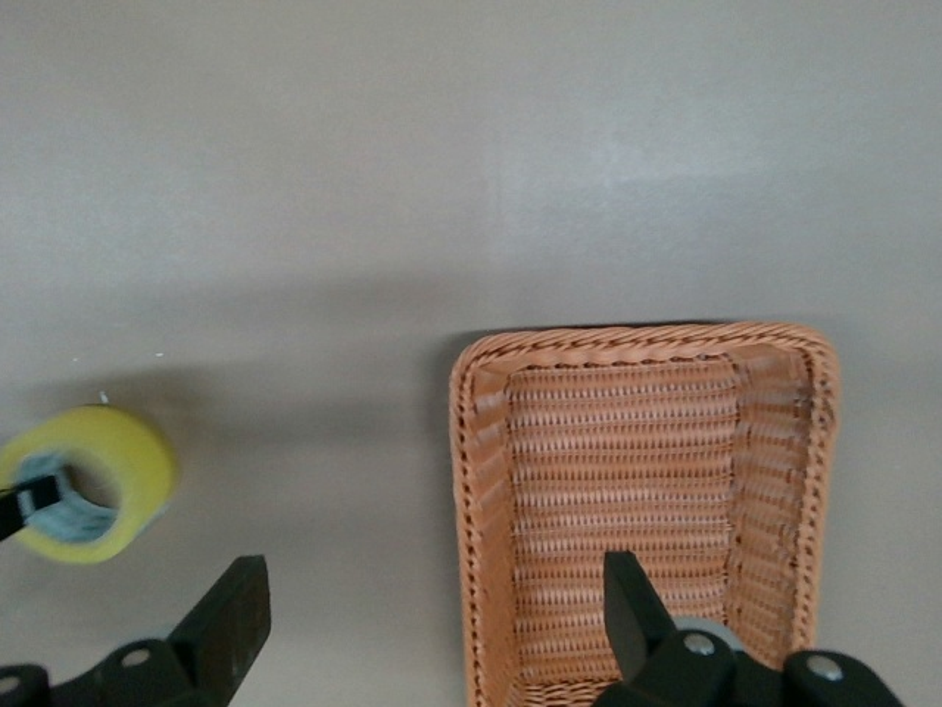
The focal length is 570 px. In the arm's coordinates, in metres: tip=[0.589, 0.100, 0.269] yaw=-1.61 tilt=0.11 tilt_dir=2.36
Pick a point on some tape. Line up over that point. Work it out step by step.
Tape: at (99, 441)
Spot straight below the gripper: (478, 382)
Offset right in the picture ≈ -0.276 m
Offset up in the picture ≈ -0.046 m
Picture right, in the arm's axes = (cos(yaw), sin(yaw)) = (cos(-1.61), sin(-1.61)) = (-0.039, -0.999)
Picture up, in the arm's axes = (-sin(yaw), cos(yaw)) = (0.999, -0.039)
Move = offset right × picture right + offset up × picture up = -0.276 × (-0.039, -0.999) + (-0.046) × (0.999, -0.039) = (-0.035, 0.278) m
Goal = tip + move = (0.589, 0.100) + (-0.035, 0.278) = (0.554, 0.378) m
Length of the move = √((-0.035)² + 0.278²) = 0.280 m
Already lined up (within 0.02 m)? 0.280 ≥ 0.02, so no
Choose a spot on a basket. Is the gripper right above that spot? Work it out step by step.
Basket: at (674, 445)
Spot straight below the gripper: (478, 382)
Offset right in the picture ≈ 0.145 m
Offset up in the picture ≈ -0.061 m
Picture right, in the arm's axes = (cos(yaw), sin(yaw)) = (cos(-1.61), sin(-1.61)) = (-0.039, -0.999)
Picture up, in the arm's axes = (-sin(yaw), cos(yaw)) = (0.999, -0.039)
Move = offset right × picture right + offset up × picture up = 0.145 × (-0.039, -0.999) + (-0.061) × (0.999, -0.039) = (-0.067, -0.142) m
Goal = tip + move = (0.589, 0.100) + (-0.067, -0.142) = (0.522, -0.042) m
Length of the move = √((-0.067)² + (-0.142)²) = 0.157 m
Lined up (within 0.02 m)? 0.157 ≥ 0.02, so no
